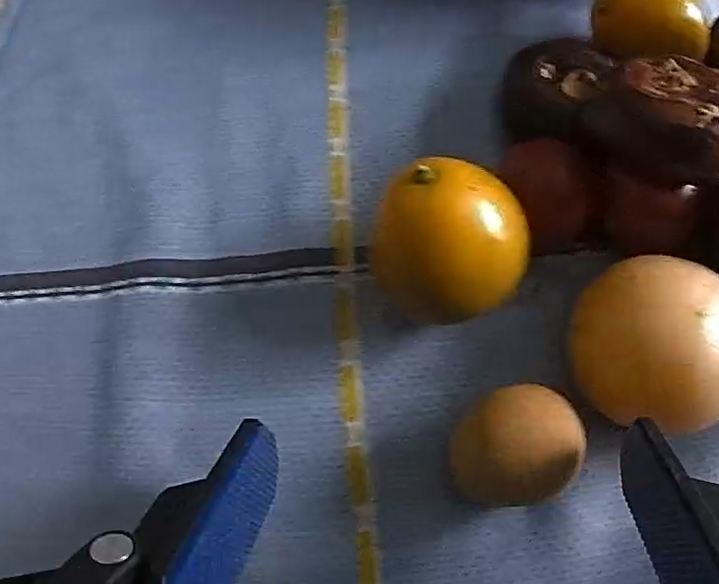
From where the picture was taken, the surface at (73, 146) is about 0.182 m away.
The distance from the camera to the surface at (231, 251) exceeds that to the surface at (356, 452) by 0.022 m.
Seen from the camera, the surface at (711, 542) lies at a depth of 0.070 m.
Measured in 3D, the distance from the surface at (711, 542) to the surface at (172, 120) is 0.181 m.
